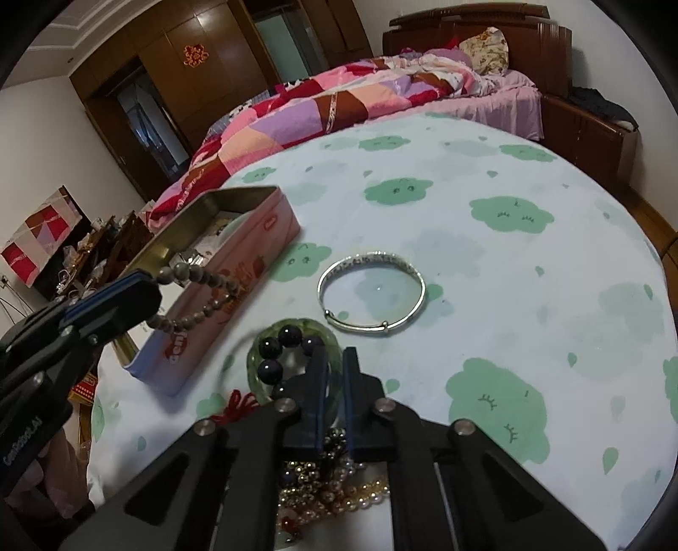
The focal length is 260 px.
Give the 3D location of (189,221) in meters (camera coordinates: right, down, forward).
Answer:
(-0.178, -0.086, 0.285)

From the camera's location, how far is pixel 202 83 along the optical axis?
6.713ft

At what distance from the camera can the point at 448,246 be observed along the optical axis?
16.8 cm

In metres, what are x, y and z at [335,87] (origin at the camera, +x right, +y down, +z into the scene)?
(0.021, -0.918, 0.920)

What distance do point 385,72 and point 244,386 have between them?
1.414 meters

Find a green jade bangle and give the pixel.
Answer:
[252,361]

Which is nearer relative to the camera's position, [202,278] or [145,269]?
[202,278]

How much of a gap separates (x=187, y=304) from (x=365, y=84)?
115.5 centimetres

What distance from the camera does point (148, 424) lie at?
0.149m

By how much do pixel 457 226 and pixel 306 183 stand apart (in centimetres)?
19.1

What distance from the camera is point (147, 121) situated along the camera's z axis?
290.9 cm

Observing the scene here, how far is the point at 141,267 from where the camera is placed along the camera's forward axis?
242 millimetres

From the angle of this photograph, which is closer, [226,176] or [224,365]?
[224,365]

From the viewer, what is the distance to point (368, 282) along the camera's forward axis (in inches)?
6.89

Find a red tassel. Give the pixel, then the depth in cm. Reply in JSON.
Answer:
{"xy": [237, 402], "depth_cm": 13.7}

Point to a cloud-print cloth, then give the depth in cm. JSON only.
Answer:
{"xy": [508, 253], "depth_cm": 14.4}

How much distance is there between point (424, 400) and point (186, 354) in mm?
162

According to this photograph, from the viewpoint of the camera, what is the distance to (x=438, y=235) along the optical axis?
0.177 meters

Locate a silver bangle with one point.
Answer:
(370, 293)

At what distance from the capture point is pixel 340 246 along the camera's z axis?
207 millimetres

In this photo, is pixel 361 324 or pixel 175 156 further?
pixel 175 156
